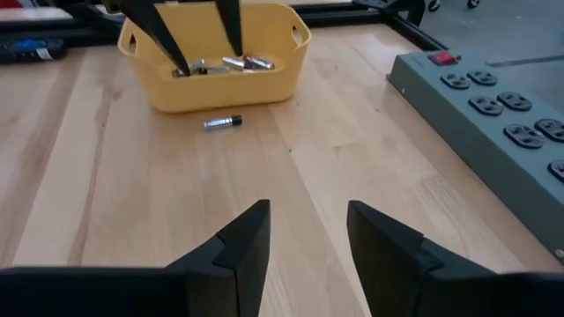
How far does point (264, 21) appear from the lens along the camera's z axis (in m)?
0.396

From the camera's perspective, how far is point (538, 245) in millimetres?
237

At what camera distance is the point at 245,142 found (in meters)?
0.307

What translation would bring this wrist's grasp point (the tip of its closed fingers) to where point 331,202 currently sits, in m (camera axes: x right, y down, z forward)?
(0.033, 0.019, 0.149)

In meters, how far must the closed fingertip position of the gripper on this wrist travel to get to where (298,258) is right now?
0.124

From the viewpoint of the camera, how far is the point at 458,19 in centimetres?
289.2

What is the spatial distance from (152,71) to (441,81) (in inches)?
12.65

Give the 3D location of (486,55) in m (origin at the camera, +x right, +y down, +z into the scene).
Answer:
(1.701, -0.887, 2.371)

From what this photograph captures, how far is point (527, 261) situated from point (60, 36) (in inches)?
24.35

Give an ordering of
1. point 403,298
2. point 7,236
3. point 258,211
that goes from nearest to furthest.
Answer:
point 403,298
point 258,211
point 7,236

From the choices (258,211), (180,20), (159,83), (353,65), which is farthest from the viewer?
(353,65)

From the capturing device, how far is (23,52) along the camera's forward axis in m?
0.382

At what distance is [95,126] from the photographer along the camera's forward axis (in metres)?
0.312

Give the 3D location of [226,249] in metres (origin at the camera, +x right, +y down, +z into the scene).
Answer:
(-0.013, 0.020, 0.066)

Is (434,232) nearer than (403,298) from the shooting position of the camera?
No

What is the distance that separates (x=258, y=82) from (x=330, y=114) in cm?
9.4

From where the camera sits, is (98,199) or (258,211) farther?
(98,199)

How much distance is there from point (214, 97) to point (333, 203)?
0.177 meters

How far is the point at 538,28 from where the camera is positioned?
111.18 inches

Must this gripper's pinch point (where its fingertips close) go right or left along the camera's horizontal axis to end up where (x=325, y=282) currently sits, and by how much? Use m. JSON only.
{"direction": "right", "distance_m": 0.020}

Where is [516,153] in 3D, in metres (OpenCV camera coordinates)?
(0.211, -0.006, 0.256)

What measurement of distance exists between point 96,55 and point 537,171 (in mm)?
551

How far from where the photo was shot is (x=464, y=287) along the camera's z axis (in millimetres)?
48

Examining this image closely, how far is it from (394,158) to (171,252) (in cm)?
23.0

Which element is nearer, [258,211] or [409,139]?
[258,211]

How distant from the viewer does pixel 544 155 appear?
0.839 ft

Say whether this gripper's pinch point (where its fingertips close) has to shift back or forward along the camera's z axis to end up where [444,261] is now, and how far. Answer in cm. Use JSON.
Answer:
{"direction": "back", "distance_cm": 4.8}
